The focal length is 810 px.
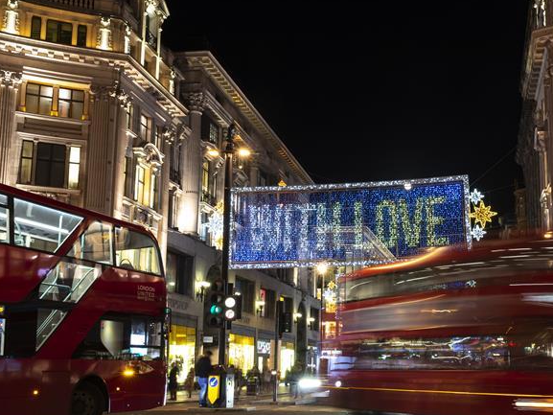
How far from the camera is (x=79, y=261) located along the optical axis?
15664mm

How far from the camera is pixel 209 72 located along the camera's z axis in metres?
47.8

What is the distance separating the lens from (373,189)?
1371 inches

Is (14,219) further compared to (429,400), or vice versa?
(429,400)

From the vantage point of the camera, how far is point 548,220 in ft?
124

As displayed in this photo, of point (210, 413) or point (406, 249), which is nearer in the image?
point (210, 413)

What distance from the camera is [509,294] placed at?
16068 mm

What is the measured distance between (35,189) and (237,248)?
929 centimetres

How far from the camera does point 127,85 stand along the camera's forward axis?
124 feet

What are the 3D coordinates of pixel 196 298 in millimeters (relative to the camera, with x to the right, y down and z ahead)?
(-4341, 4977, 44314)

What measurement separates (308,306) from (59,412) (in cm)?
5881

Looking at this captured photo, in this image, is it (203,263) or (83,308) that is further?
(203,263)

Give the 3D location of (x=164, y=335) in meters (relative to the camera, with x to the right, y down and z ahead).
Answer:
(-2.54, 2.91, 18.42)

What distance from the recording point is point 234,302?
23735 mm

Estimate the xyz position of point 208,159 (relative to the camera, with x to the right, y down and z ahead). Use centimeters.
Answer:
(-408, -288, 4867)

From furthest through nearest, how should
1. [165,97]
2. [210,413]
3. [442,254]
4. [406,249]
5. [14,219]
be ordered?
[165,97] → [406,249] → [210,413] → [442,254] → [14,219]

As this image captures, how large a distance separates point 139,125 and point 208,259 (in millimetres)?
10137

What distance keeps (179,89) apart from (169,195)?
6927 mm

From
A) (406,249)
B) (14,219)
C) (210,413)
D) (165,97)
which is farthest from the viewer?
(165,97)

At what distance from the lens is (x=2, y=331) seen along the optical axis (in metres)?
14.2

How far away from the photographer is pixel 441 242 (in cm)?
3338

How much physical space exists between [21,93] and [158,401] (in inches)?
838

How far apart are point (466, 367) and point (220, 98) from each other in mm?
36242
